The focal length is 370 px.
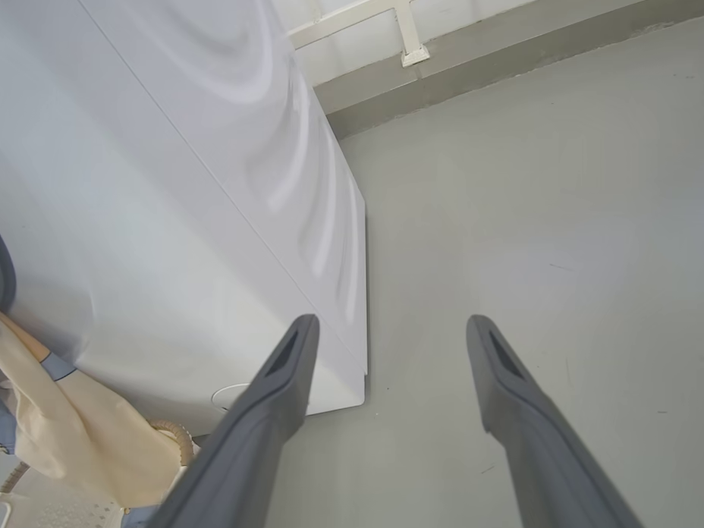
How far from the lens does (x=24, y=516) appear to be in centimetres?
41.0

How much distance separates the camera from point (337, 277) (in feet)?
1.424

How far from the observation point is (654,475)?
285 millimetres

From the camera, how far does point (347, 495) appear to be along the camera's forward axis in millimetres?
380

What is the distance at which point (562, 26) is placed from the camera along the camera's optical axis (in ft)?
2.295

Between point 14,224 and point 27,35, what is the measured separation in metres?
0.142

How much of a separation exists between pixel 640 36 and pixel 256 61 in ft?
2.554

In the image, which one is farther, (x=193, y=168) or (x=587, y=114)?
(x=587, y=114)

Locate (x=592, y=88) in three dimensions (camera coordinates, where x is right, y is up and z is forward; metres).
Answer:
(0.433, 0.319, 0.635)

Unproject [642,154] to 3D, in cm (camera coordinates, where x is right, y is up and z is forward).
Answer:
(41.5, 15.8, 49.8)

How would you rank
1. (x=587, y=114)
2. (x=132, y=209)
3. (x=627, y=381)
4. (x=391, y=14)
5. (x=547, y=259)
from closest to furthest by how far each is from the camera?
1. (x=132, y=209)
2. (x=627, y=381)
3. (x=547, y=259)
4. (x=587, y=114)
5. (x=391, y=14)

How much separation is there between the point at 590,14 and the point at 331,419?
880mm

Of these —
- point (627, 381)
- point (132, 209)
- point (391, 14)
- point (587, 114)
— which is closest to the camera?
point (132, 209)

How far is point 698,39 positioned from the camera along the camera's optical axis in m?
0.609

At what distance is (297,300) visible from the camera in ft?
1.075

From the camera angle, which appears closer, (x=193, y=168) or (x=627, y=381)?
(x=193, y=168)

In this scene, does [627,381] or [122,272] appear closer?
[122,272]

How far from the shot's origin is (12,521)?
1.320ft

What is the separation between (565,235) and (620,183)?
4.52 inches

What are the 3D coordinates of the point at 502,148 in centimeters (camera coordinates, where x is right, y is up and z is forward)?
(26.2, 20.2, 63.0)

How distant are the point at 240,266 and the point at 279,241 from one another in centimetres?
6.5

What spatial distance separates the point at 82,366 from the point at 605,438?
47.5 centimetres

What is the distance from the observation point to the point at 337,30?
0.762 metres
